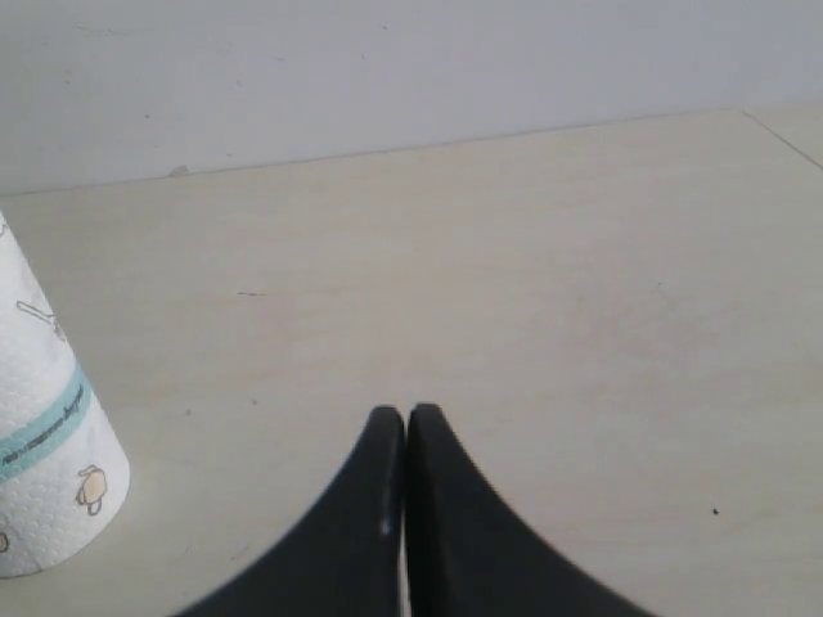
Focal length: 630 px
Along the approach direction, how far is the paper towel roll past the fingertips? In centimetres, please.
around 14.7 centimetres

Tell me how to nudge the arm so it's aiming right at the paper towel roll. In centimetres, please.
left: 15.7 centimetres, down: 11.1 centimetres

